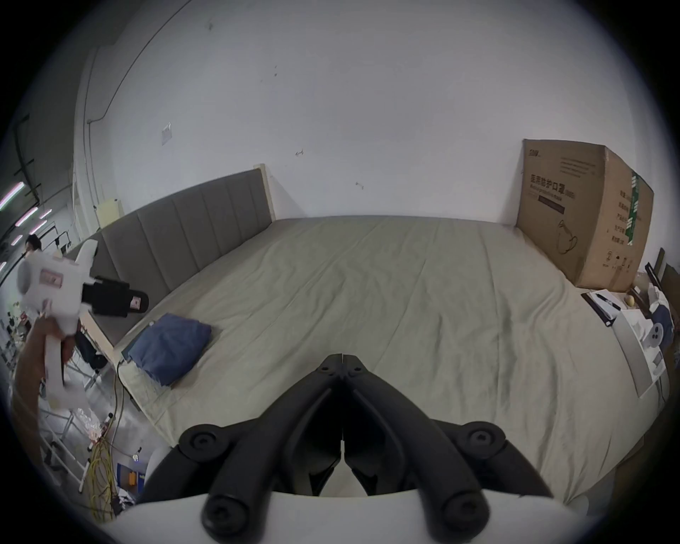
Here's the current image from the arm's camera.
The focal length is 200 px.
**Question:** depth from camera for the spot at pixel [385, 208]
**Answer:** 1054 mm

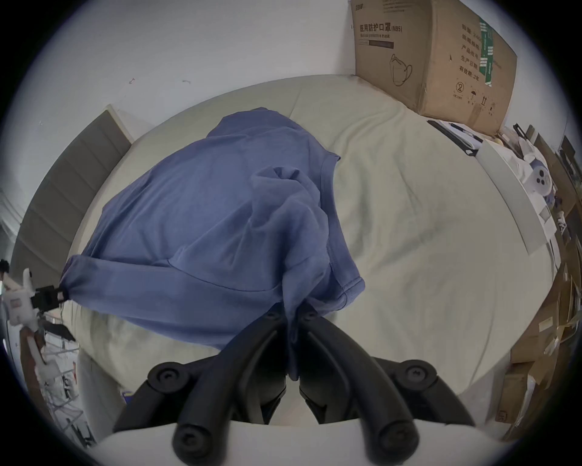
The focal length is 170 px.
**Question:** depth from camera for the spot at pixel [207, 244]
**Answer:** 197 mm

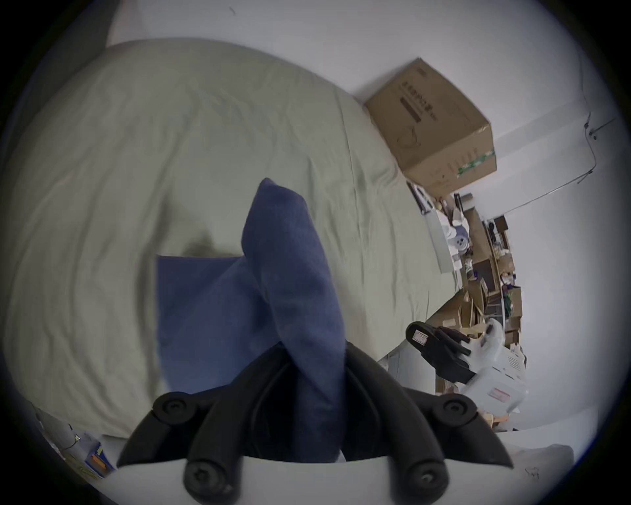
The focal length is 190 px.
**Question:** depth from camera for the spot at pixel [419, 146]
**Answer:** 670 mm

